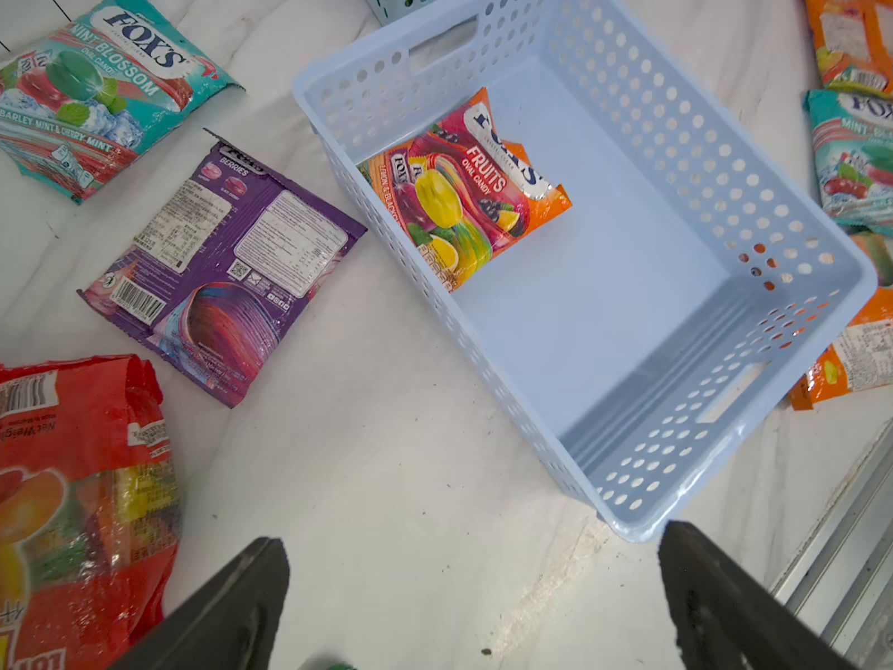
fingertips to the red bag at column 40, row 506 under 0.58 m?
1. Yes 2. No

1.

Is the purple bag at column 207, row 289 right of the gripper or left of it?
1. right 2. left

2.

How far does the hand need to go straight ahead to be even with the purple bag at column 207, row 289?
1. 0.183 m 2. 0.083 m

1.

